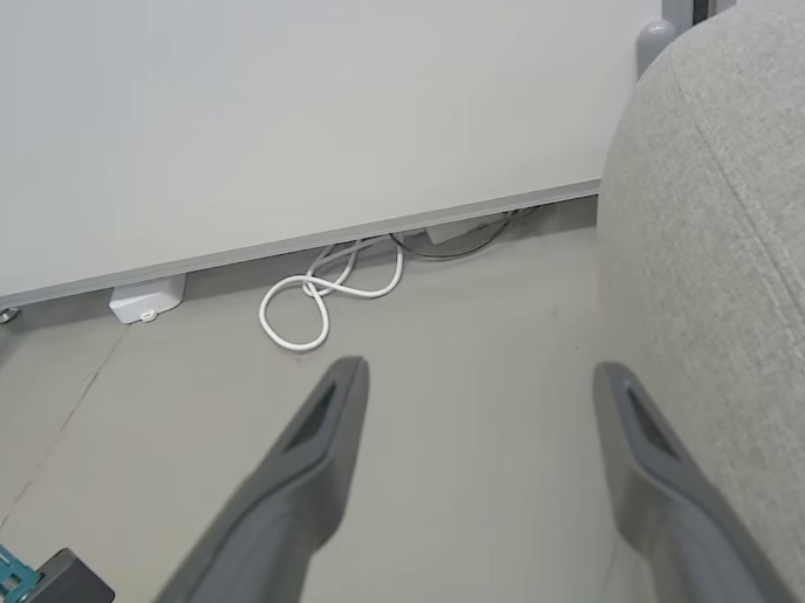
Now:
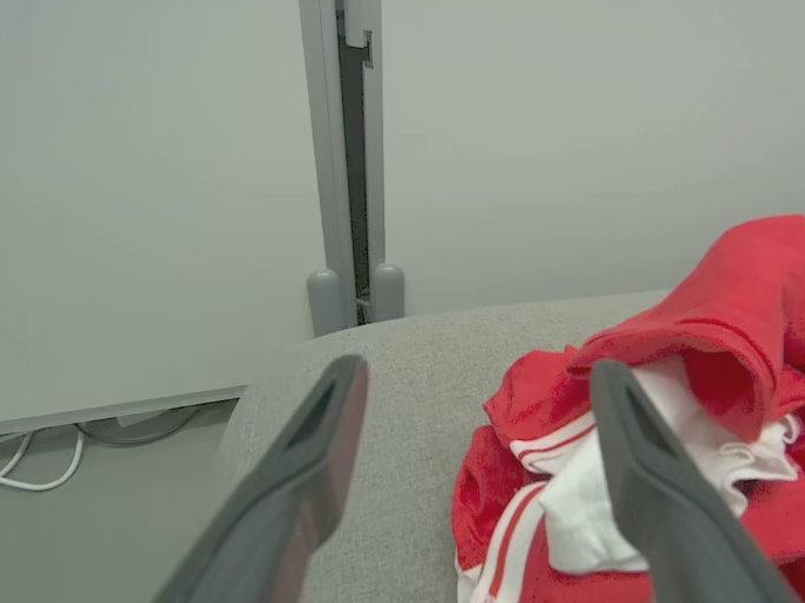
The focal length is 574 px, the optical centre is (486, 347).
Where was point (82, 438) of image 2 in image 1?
[401, 252]
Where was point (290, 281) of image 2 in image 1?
[617, 43]
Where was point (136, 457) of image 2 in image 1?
[451, 269]
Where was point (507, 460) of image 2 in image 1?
out of view
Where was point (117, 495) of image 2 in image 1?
[439, 302]
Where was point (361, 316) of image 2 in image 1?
hidden
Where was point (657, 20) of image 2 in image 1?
out of view
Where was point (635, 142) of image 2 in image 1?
out of view
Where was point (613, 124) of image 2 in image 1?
out of view
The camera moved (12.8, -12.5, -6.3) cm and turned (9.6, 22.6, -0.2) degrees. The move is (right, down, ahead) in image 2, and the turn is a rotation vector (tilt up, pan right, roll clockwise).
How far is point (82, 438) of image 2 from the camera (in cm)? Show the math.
In image 1: (401, 252)
Lens distortion: small
Without the rotation = (401, 252) rotated by (-9.6, -22.6, 0.2) degrees = (144, 343)
Parallax in y = 343 - 438 = -95 px
Pixels from centre = 343 - 347 = -4 px
Depth = (focal length × move down - pixels from centre × move ahead) / parallax = (574 × (-12.5) - (-4) × (-6.3)) / (-95) = (-7175 - 25.2) / (-95) = -7200.2 / (-95) = 75.8 cm
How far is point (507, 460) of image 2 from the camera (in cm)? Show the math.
In image 1: out of view, so can't triangulate
Depth ≈ 25.5 cm
